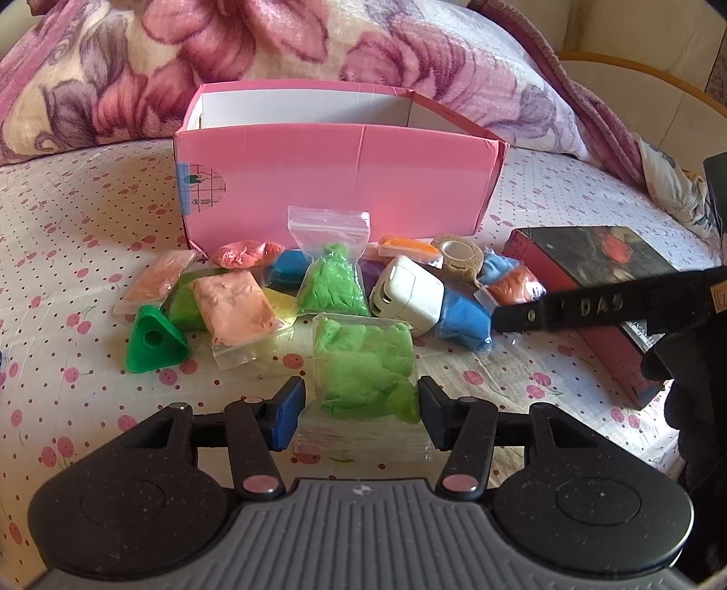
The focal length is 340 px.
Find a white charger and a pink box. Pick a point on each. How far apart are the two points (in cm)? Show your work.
White charger: pixel (407, 293), depth ≈ 21.7 cm
Pink box: pixel (258, 148), depth ≈ 20.6 cm
Offset in the image plane ≈ 13.9 cm
Depth offset = 21.7 − 20.6 = 1.1 cm
Straight-line distance = √(offset in the image plane² + depth offset²) = √(13.9² + 1.1²) = 13.9 cm
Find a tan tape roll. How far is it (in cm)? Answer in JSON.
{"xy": [463, 257], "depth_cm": 26.6}
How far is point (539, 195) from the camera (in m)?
0.476
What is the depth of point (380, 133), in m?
0.227
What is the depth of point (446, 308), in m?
0.234
